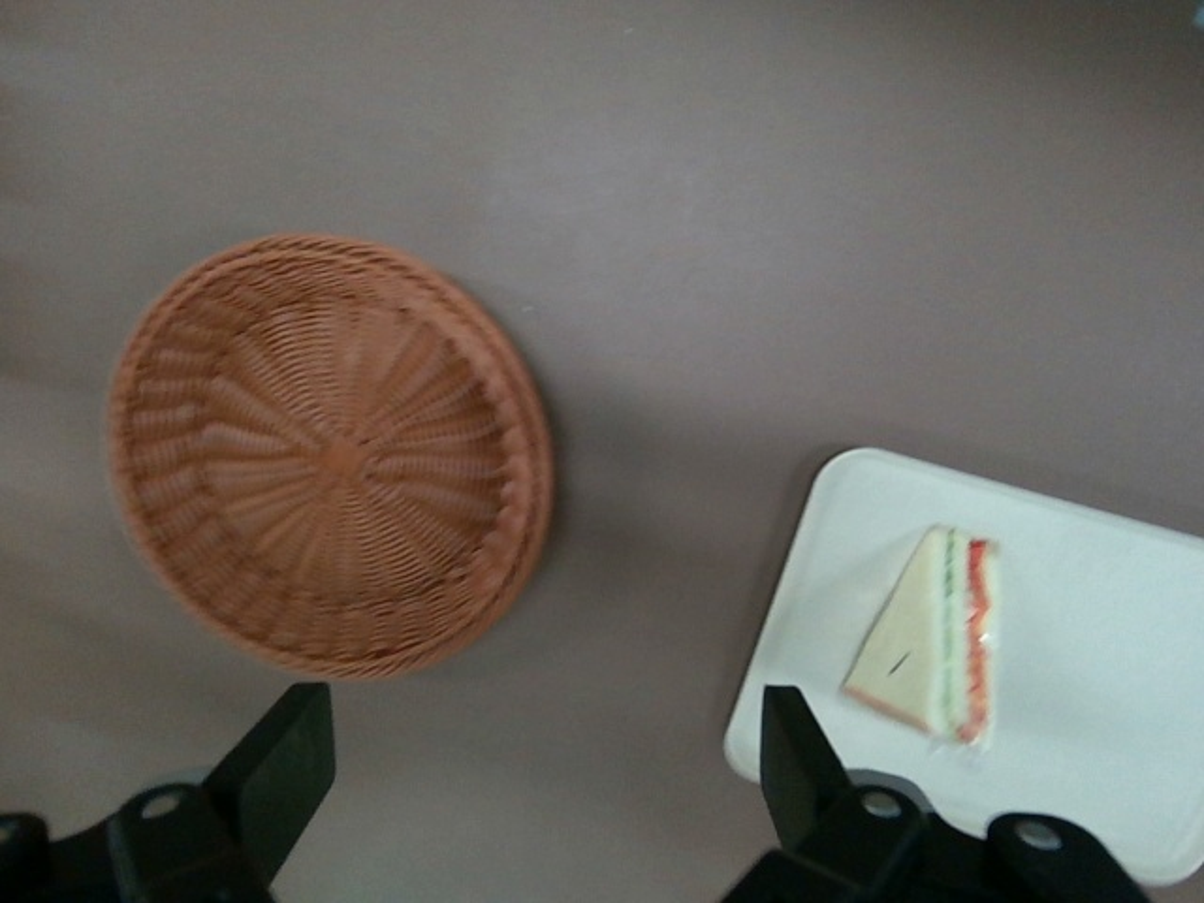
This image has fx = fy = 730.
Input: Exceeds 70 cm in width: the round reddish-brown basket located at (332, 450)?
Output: No.
